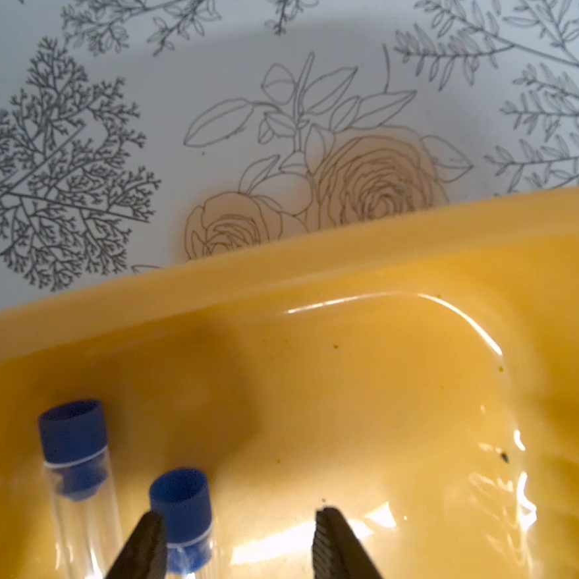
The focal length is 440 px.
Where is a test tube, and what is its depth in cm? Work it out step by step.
Location: (72, 425)
Edges: (55, 516), (117, 507)
Apparent size = sqrt((117 - 55)^2 + (516 - 507)^2) = 63 px
Physical size: about 1.6 cm
Distance from the camera = focal length * physical size / apparent size = 440 * 1.6 / 63 = 11.2 cm
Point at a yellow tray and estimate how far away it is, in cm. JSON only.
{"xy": [554, 381], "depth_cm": 11.3}
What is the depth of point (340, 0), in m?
0.119
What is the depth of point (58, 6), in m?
0.115
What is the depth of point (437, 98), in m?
0.123
